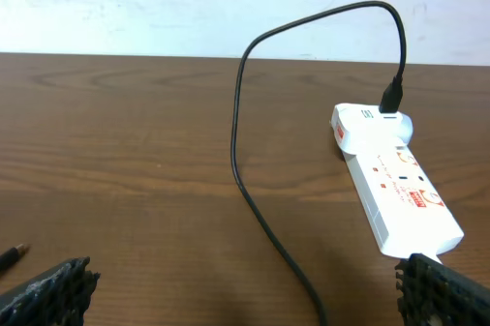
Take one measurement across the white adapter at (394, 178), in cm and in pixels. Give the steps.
True size ≈ 5.7 cm
Endpoints: (359, 195), (420, 166)
Apparent size = √((420 − 359)² + (195 − 166)²) = 68 px
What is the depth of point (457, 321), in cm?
6.7
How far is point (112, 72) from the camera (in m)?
0.52
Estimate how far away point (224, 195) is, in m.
0.30
